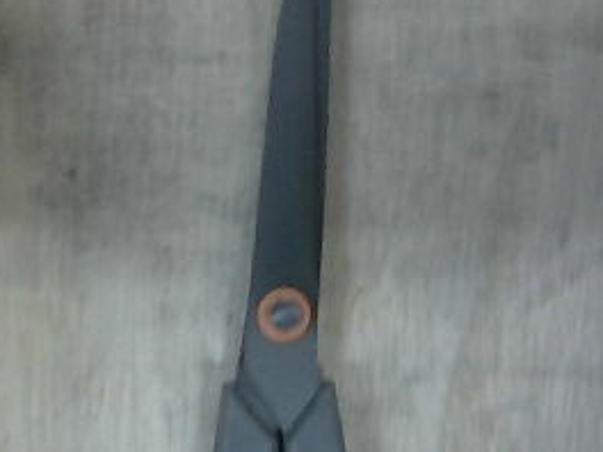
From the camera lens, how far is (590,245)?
0.220 m

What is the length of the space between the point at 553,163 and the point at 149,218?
8.2 centimetres

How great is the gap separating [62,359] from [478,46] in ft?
0.340

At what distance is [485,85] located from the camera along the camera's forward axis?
0.216 meters

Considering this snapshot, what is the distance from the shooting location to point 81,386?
20.9 cm

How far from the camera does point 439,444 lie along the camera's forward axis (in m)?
0.216

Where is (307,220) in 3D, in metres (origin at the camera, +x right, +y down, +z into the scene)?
(0.001, -0.001, 0.204)

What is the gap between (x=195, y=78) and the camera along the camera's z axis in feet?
0.689

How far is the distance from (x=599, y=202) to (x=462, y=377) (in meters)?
0.045

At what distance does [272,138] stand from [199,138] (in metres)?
0.016

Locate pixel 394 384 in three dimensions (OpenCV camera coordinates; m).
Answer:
(0.018, 0.032, 0.214)

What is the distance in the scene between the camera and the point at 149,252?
210 mm

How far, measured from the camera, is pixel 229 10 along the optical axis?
0.210 m

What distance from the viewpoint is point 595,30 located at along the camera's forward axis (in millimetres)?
218

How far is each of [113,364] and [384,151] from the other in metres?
0.069

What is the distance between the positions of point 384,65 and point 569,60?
0.122ft

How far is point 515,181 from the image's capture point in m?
0.217

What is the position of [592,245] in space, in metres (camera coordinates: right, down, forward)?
(0.058, 0.004, 0.220)
